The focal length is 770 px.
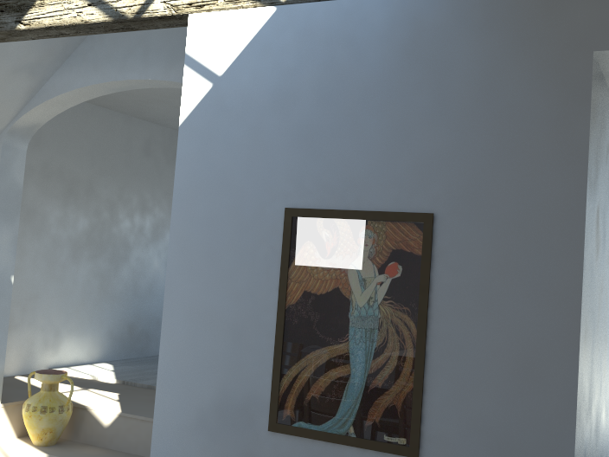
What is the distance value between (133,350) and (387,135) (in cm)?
688

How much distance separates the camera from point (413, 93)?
3416 millimetres

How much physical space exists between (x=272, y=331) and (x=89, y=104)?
5828mm

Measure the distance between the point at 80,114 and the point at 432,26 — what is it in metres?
6.01

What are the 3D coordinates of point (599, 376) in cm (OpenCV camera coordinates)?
(142, 72, 369)

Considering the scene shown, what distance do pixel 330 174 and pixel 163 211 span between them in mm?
6675

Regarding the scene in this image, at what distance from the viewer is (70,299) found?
338 inches

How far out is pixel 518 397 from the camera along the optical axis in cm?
311

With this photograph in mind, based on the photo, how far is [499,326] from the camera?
3169 mm

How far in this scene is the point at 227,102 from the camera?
3.87 m

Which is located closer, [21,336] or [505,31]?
[505,31]

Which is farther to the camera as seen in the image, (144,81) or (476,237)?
(144,81)

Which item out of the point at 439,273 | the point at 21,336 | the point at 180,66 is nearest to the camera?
the point at 439,273

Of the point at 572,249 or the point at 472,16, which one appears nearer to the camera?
the point at 572,249

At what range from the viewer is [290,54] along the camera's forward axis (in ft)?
12.2

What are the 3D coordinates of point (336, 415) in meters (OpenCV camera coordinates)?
(0.15, 0.84, 3.47)

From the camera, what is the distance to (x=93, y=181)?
880 centimetres

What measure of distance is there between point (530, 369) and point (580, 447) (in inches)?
16.0

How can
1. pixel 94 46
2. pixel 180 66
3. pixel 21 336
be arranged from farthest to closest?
1. pixel 21 336
2. pixel 94 46
3. pixel 180 66

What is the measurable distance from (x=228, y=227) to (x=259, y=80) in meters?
0.74

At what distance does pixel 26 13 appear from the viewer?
4.59m

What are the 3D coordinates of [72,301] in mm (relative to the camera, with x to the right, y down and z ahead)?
(-2576, 809, 8602)

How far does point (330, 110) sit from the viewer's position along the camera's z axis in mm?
3598
